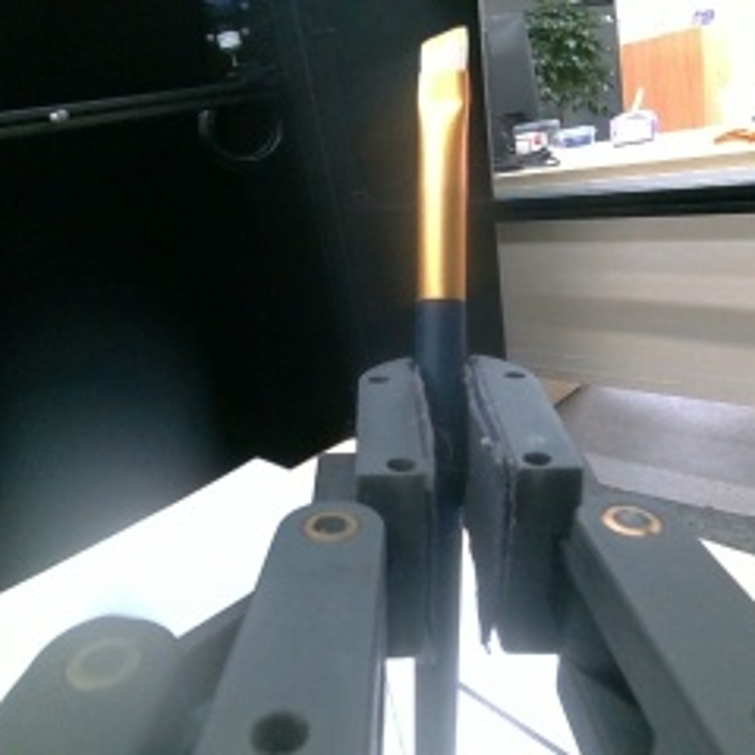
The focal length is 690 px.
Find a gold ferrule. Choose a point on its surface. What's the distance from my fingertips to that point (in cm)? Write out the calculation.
Where the fingertips would meet: pixel (437, 416), depth ≈ 11.2 cm
Gold ferrule: pixel (441, 95), depth ≈ 8.9 cm
Ahead = object depth - fingertip depth = 8.9 - 11.2 = -2.3 cm
Right of the fingertips ≈ -0.1 cm
Down from the fingertips ≈ -4.3 cm
Distance = sqrt(ahead^2 + right^2 + down^2) = sqrt((-2.3)^2 + (-0.1)^2 + (-4.3)^2) = 4.9 cm
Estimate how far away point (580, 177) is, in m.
1.238
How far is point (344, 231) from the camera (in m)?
1.234
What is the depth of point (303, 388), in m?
1.450
